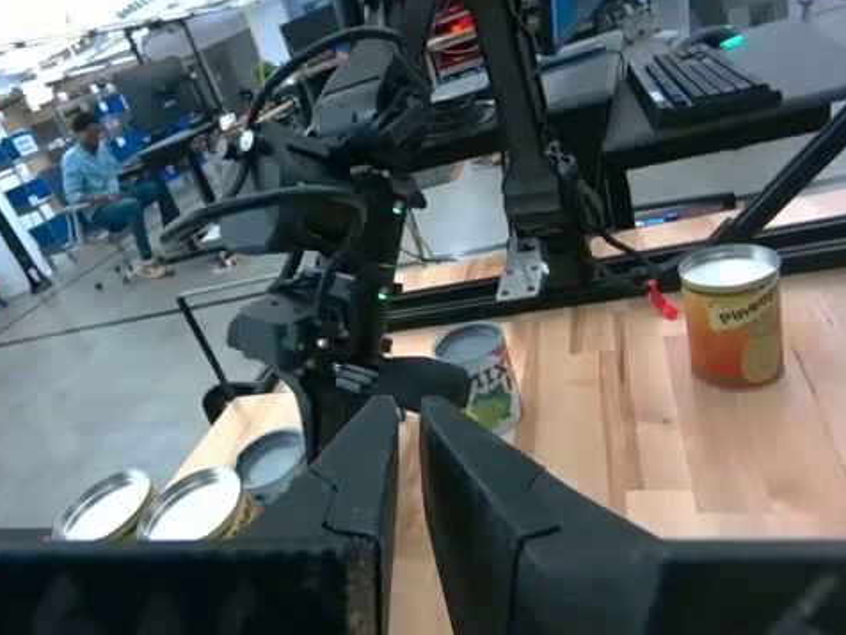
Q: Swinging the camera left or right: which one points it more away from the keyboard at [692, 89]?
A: Left
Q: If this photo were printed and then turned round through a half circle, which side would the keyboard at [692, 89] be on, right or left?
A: Left
